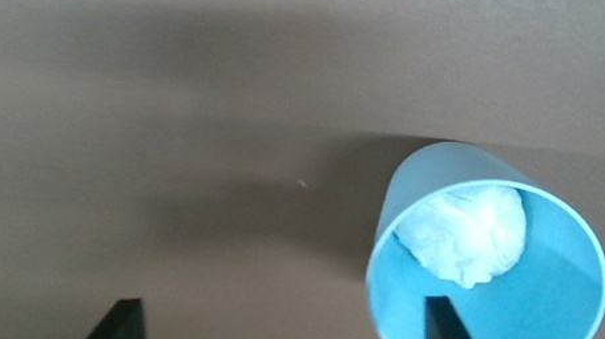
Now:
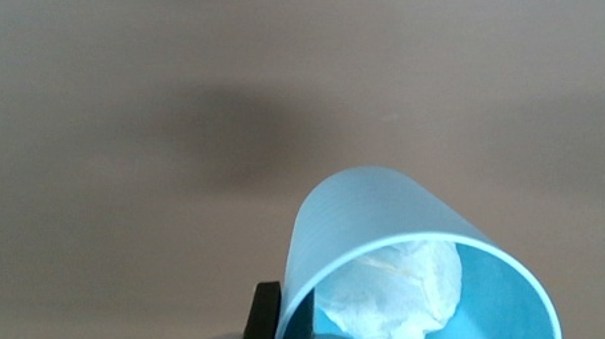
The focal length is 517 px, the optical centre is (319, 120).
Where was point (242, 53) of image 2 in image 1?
[99, 81]
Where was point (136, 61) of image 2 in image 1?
out of view
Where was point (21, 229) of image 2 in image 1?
out of view
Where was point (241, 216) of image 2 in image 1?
[90, 296]
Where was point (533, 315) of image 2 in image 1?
moved
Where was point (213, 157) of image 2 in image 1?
[57, 214]
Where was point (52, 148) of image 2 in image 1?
out of view
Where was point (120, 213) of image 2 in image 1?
out of view
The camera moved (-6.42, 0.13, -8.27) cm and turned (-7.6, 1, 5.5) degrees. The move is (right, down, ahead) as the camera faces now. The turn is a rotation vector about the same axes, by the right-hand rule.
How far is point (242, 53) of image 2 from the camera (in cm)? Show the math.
In image 1: (99, 81)
Lens distortion: small
With the camera's turn undone = (99, 81) rotated by (7.6, -1, -5.5) degrees = (78, 33)
Disparity in x = 78 - 242 = -164 px
Pixels from centre = 78 - 319 = -241 px
Depth = (focal length * move right - pixels from centre * move ahead) / disparity = (517 * (-6.42) - (-241) * (-8.27)) / (-164) = (-3319.14 - 1993.07) / (-164) = -5312.21 / (-164) = 32.4 cm
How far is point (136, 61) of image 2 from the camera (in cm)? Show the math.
In image 1: out of view, so can't triangulate
Depth: about 32.7 cm
